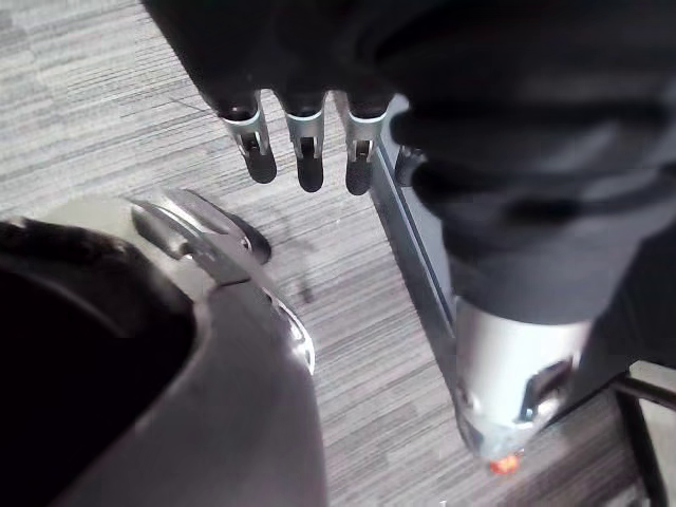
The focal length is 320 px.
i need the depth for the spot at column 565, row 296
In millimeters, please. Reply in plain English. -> About 72 millimeters.
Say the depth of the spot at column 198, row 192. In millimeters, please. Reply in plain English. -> 539 millimeters.
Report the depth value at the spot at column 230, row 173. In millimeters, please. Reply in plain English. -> The depth is 548 millimeters.
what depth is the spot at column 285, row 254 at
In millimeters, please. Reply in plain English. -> Close to 571 millimeters.
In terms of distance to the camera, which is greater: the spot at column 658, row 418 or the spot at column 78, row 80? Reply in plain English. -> The more distant is the spot at column 658, row 418.
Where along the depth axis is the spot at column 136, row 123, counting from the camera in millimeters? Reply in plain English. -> Its depth is about 517 millimeters.
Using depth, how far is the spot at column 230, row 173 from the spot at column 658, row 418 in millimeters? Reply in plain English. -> Around 960 millimeters, point to point.
